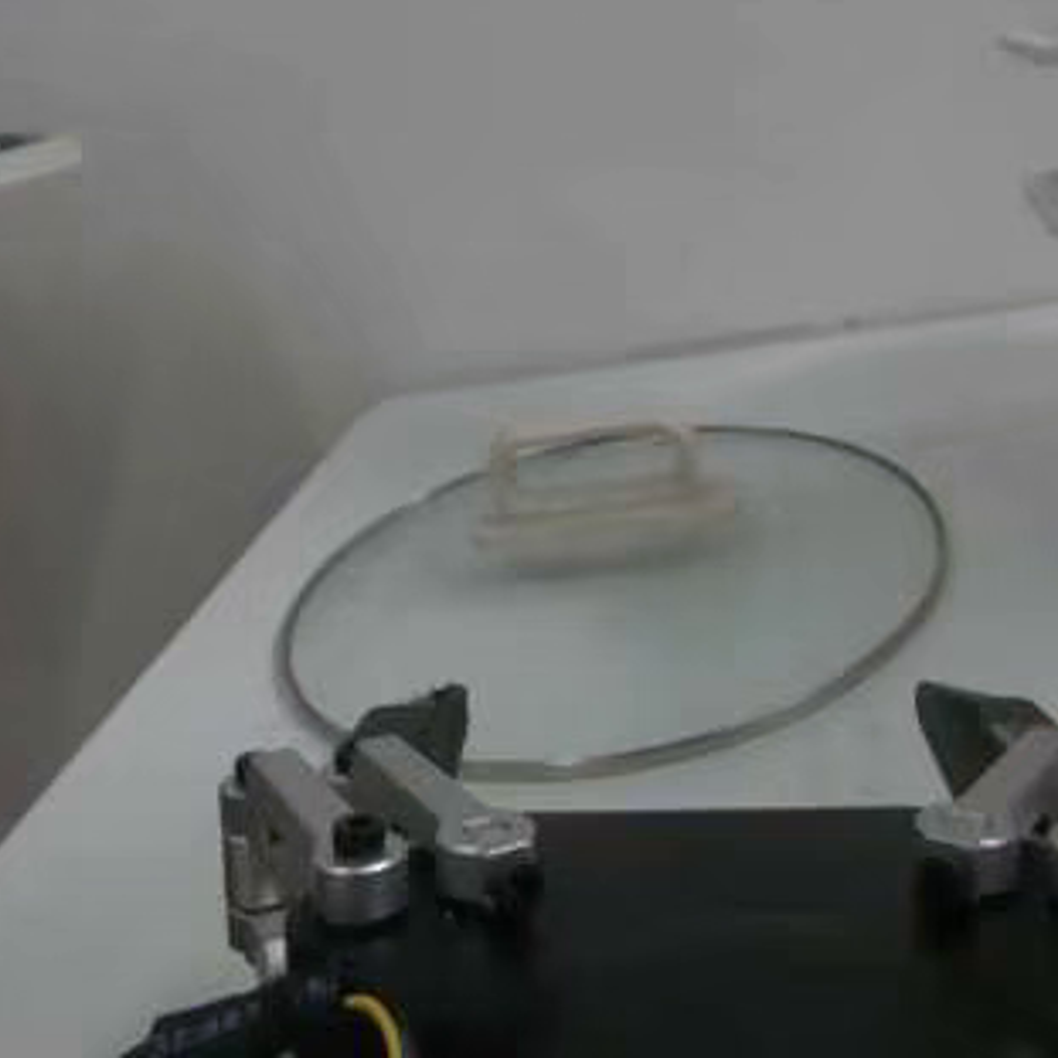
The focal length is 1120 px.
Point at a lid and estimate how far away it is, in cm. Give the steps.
Position in the image: (661, 583)
Edge pixels: (284, 629), (942, 574)
Apparent span = sqrt((942 - 284)^2 + (629 - 574)^2) = 660 px
Actual span ≈ 28.2 cm
Depth = focal length * actual span / apparent span = 1120 * 28.2 / 660 = 47.9 cm
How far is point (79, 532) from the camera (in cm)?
86.7
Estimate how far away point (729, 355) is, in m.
0.73
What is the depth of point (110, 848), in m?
0.37
